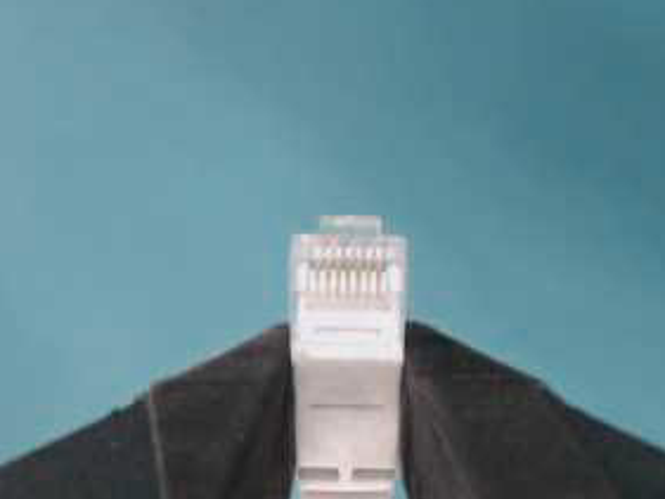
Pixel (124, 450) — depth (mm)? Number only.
101
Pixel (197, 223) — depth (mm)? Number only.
240
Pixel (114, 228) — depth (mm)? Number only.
242
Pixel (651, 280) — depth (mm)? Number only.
227
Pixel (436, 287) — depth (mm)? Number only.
232
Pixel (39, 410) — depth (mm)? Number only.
240
